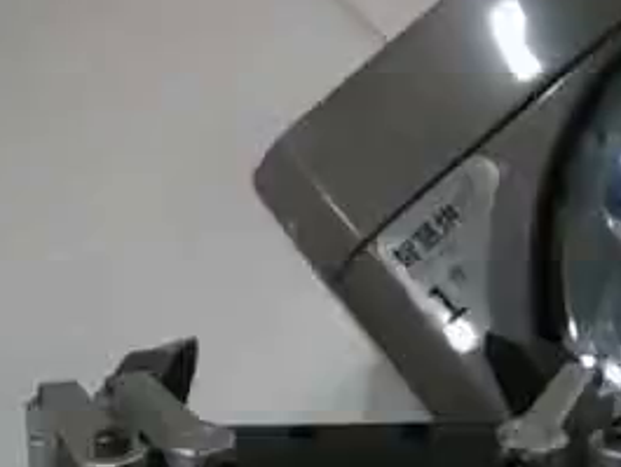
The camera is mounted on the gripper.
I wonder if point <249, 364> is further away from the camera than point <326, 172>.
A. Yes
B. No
A
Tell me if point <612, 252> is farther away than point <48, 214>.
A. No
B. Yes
A
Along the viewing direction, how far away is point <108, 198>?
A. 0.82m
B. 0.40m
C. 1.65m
C
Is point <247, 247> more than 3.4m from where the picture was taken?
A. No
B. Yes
A
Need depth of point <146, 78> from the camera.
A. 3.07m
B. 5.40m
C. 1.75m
C
